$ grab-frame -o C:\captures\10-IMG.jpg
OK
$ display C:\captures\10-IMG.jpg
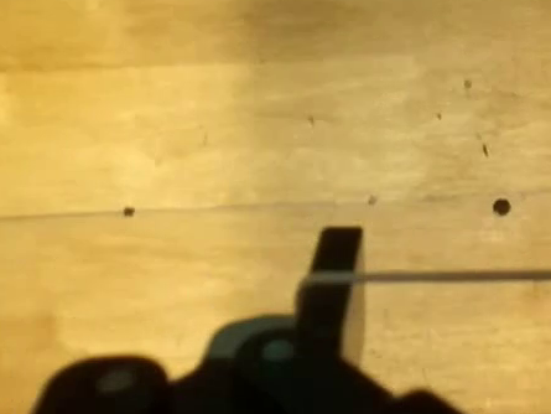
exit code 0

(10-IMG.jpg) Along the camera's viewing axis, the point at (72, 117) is 48.9 centimeters out.
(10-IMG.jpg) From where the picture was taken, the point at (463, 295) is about 49.3 centimeters away.
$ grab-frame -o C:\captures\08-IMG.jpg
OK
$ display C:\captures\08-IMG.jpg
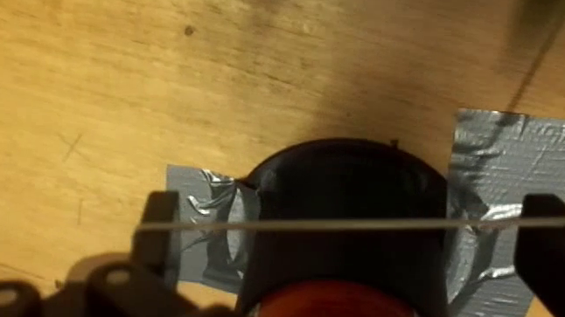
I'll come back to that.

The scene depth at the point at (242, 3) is 23.7 centimeters.
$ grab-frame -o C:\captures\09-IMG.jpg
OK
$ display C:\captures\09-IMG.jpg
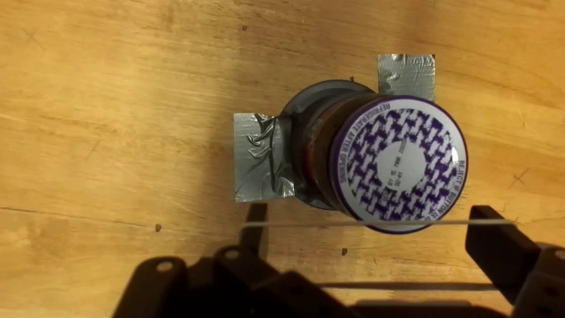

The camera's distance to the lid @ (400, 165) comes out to 17.1 centimeters.
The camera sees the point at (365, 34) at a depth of 30.0 centimeters.
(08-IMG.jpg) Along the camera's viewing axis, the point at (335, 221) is 22.6 centimeters out.
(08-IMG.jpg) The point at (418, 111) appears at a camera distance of 25.3 centimeters.
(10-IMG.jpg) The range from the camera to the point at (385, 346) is 50.9 centimeters.
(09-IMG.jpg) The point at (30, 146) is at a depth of 29.2 centimeters.
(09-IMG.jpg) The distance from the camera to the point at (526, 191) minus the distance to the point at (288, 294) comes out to 24.1 centimeters.
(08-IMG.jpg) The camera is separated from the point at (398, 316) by 20.9 centimeters.
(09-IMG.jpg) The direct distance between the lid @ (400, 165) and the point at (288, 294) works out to 10.3 centimeters.
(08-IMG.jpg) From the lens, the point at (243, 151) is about 27.6 centimeters away.
